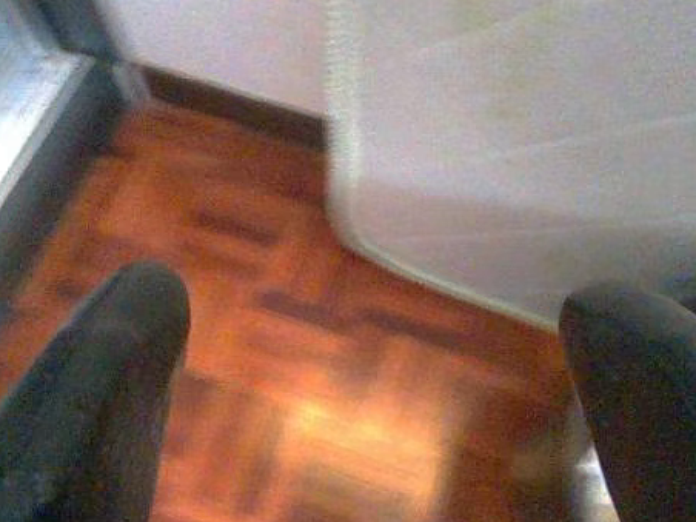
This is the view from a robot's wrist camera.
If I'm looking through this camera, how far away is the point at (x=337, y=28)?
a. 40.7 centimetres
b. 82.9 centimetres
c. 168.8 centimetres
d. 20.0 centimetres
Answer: a
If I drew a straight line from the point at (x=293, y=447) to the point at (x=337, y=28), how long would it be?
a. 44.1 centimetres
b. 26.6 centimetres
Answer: a
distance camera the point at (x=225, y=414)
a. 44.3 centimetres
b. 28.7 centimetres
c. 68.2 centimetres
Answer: c
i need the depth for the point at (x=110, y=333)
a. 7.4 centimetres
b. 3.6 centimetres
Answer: a
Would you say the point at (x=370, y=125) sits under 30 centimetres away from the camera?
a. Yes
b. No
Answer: b
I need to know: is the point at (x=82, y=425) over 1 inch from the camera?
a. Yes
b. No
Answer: a
